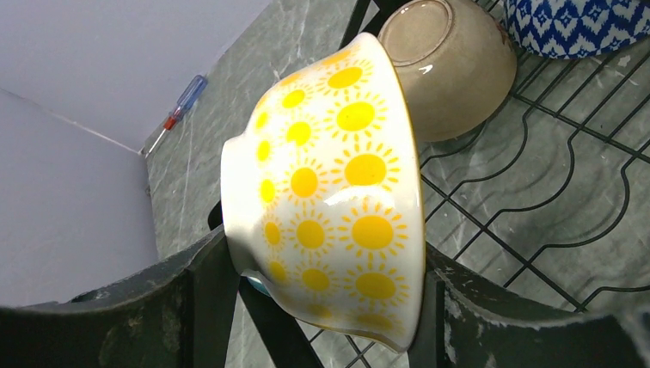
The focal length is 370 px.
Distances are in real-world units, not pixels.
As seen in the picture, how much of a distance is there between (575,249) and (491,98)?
11.6cm

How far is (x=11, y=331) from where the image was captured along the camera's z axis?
0.146 feet

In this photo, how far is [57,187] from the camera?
50.7cm

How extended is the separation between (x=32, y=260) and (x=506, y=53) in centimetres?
51.0

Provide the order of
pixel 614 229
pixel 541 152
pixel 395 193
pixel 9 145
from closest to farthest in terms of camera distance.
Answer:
pixel 395 193 < pixel 614 229 < pixel 541 152 < pixel 9 145

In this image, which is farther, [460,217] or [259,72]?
[259,72]

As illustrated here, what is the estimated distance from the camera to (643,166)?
0.226 m

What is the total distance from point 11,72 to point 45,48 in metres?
0.063

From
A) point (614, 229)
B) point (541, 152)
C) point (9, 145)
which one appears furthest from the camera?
point (9, 145)

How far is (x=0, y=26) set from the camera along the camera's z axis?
498 millimetres

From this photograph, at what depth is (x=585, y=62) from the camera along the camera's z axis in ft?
0.882

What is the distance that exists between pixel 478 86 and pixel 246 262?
0.688 feet

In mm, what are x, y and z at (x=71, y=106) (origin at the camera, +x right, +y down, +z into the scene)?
(-405, -125, 602)

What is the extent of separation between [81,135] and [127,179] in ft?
0.333

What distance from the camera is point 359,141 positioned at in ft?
0.315

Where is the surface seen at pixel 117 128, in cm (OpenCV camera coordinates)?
(-36.0, -9.6, 65.3)

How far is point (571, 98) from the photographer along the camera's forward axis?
26.3cm

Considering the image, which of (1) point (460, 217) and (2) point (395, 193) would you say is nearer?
(2) point (395, 193)

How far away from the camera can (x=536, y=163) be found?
10.44 inches

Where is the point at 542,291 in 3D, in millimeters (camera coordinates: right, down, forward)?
(142, 70, 236)

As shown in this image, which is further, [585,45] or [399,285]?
[585,45]

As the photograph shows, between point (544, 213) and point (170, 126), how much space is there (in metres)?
0.563

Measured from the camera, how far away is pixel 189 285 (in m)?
0.092
